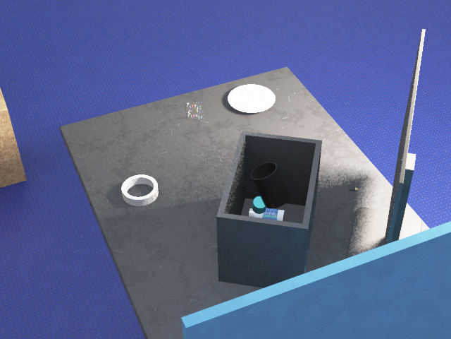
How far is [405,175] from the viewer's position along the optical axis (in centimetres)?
159.7

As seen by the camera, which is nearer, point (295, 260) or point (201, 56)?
point (295, 260)

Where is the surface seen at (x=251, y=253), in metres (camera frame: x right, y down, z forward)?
(0.060, 0.190, 1.625)

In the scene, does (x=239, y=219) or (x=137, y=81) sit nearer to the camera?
(x=239, y=219)

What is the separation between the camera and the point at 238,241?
63.23 inches

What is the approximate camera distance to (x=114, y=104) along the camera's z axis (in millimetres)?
3433

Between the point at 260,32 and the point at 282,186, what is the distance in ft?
7.50

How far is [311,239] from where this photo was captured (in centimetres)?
180.9

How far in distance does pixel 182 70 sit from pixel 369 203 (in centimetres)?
192.0

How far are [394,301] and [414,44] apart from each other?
2773 mm

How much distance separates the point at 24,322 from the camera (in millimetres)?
2506

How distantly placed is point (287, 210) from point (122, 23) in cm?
239.8

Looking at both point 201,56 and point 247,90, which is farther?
point 201,56

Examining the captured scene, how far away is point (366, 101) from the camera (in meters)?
3.42

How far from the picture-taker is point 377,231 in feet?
5.95

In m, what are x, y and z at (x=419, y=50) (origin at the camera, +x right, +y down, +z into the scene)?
(0.436, -0.266, 1.615)

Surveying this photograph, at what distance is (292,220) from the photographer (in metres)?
1.85

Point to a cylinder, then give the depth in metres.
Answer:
[258,205], 1.792 metres
